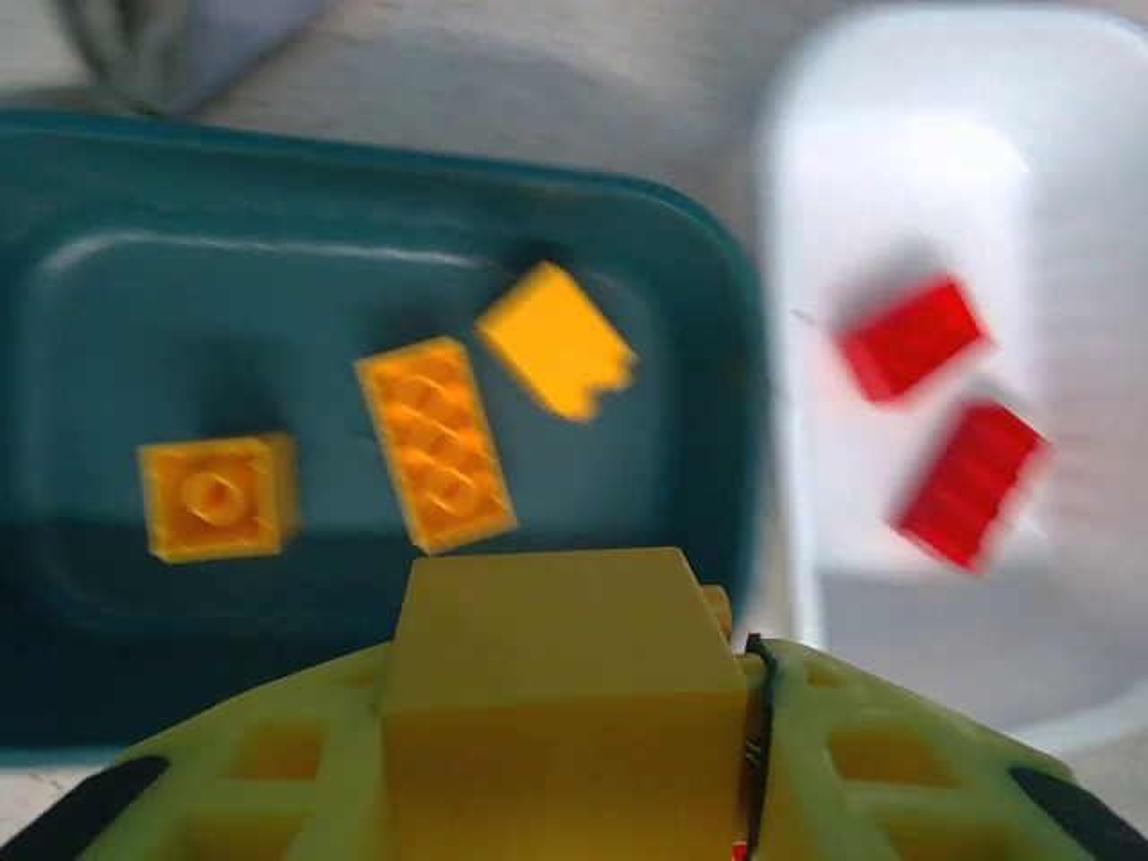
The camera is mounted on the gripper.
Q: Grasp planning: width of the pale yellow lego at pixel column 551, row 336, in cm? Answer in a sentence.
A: The estimated width of the pale yellow lego at pixel column 551, row 336 is 4.3 centimetres.
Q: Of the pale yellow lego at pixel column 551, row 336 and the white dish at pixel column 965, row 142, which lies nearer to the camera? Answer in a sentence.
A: Comparing the pale yellow lego at pixel column 551, row 336 and the white dish at pixel column 965, row 142, the smaller distance from the camera belongs to the pale yellow lego.
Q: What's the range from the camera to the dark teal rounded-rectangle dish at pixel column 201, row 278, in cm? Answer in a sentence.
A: The dark teal rounded-rectangle dish at pixel column 201, row 278 sits 23.2 centimetres from the camera.
